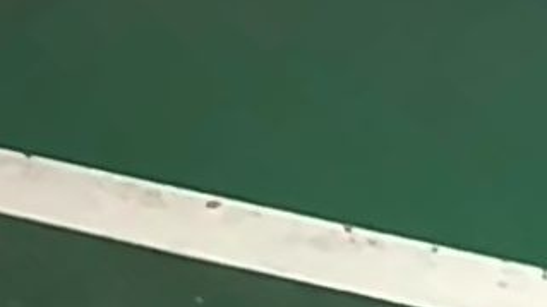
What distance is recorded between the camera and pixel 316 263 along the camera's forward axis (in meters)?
0.574

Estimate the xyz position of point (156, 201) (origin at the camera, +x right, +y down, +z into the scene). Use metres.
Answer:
(-0.062, 0.026, 0.591)

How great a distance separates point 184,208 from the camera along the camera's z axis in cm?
58.9

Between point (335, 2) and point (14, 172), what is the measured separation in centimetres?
38.6

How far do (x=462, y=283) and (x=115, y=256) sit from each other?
0.177 metres

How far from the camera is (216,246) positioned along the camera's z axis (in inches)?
22.78

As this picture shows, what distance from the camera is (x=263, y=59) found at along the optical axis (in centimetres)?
90.8

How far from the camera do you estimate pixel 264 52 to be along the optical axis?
907mm

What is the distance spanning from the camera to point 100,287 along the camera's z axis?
1.829ft

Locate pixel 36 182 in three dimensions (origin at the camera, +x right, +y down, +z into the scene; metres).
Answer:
(-0.126, 0.016, 0.585)

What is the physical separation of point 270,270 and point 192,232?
45mm

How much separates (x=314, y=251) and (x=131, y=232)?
96 millimetres

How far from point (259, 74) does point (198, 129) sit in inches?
2.68

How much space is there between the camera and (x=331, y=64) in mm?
911

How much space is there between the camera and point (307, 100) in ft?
3.015

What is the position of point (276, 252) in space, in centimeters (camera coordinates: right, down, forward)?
(0.2, 5.1, 57.5)

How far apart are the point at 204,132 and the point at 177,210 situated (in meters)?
0.325

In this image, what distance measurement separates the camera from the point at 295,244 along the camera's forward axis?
577 mm
